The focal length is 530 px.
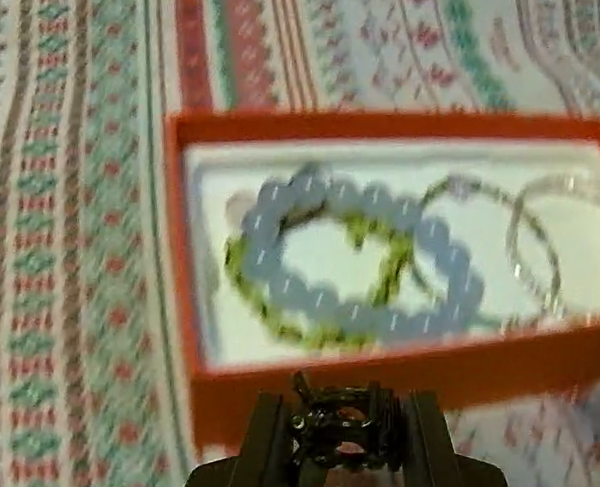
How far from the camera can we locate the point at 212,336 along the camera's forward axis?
0.598ft

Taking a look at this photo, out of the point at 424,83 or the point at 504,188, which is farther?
the point at 424,83

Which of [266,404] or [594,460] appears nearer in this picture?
[266,404]

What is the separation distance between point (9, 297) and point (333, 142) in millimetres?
135

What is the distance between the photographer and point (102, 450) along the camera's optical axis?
190 mm

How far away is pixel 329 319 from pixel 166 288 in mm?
69

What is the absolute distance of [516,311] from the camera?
202 millimetres

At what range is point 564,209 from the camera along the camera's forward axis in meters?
0.227

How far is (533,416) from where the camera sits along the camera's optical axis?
0.211 meters

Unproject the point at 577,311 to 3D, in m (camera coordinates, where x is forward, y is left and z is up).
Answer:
(0.207, -0.102, -0.026)

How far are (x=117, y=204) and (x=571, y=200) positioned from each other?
7.24 inches

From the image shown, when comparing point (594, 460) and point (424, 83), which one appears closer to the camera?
point (594, 460)

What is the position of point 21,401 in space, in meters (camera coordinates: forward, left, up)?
(0.195, 0.099, -0.056)

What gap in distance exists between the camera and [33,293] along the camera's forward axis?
0.702ft

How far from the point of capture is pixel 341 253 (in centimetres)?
19.9

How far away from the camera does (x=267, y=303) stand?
0.189 m

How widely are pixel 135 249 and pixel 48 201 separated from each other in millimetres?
45

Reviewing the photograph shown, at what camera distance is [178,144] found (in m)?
0.202

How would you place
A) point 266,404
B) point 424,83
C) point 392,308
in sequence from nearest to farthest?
point 266,404
point 392,308
point 424,83

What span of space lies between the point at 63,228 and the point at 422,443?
0.585ft

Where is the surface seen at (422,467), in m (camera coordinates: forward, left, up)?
(0.095, -0.020, -0.038)

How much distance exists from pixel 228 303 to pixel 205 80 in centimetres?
13.0

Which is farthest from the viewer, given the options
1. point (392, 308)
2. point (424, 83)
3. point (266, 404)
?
point (424, 83)
